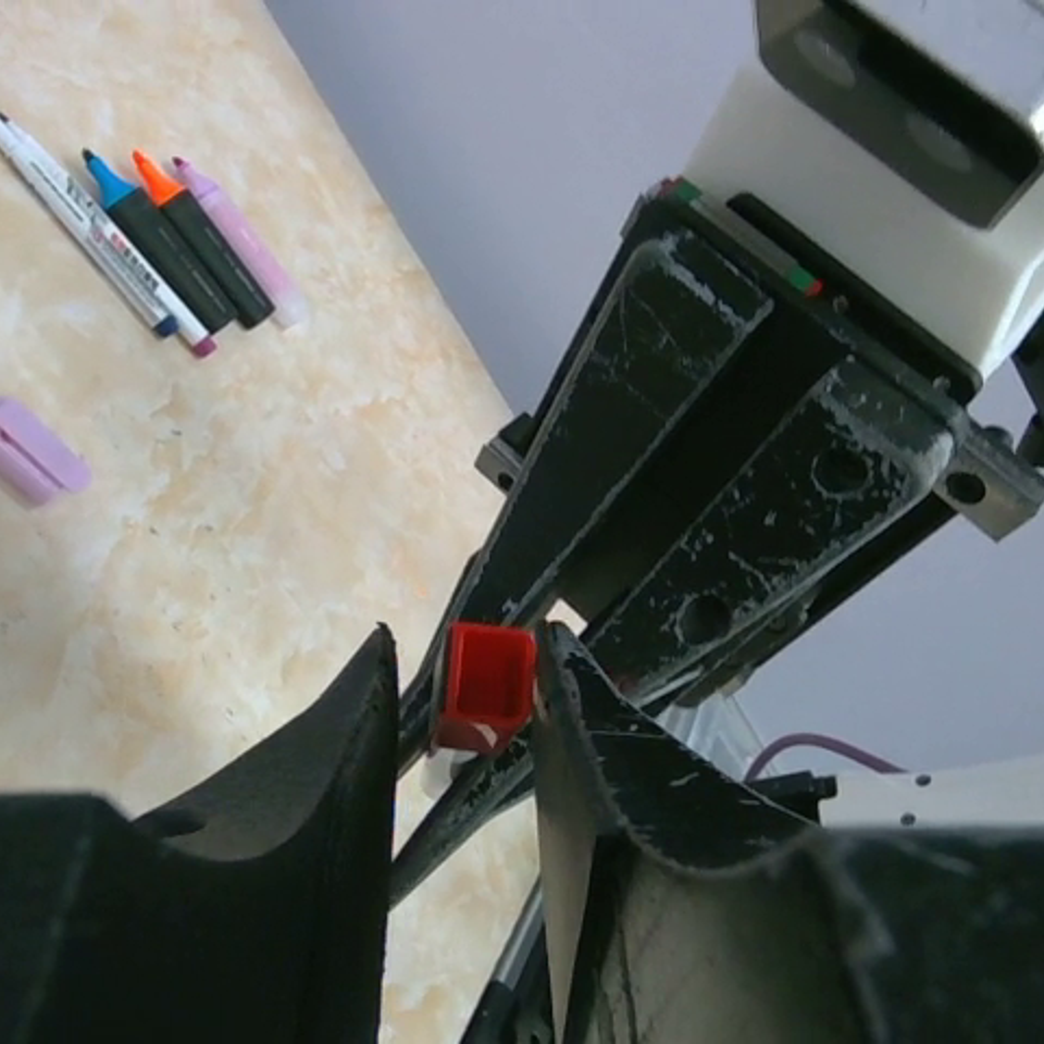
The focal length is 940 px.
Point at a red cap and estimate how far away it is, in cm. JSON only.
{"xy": [486, 712], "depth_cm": 13.5}
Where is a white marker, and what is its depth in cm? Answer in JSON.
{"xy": [68, 201], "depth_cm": 41.2}
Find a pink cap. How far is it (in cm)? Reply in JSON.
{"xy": [5, 433], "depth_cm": 33.5}
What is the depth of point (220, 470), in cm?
43.5
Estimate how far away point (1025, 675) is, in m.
0.68
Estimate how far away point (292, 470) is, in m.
0.47
